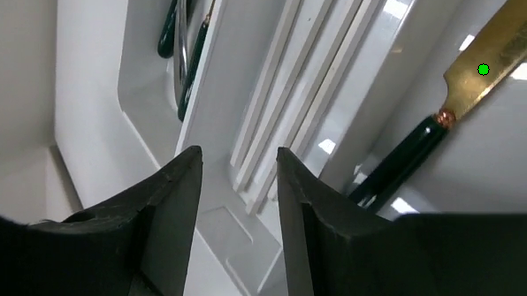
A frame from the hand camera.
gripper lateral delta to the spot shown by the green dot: Right 0.081 m.
